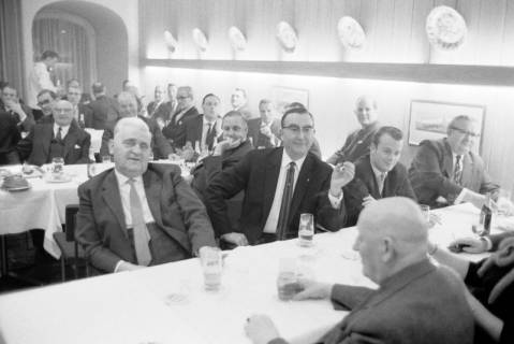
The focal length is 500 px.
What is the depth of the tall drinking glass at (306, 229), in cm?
253.7
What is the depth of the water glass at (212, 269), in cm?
194.2
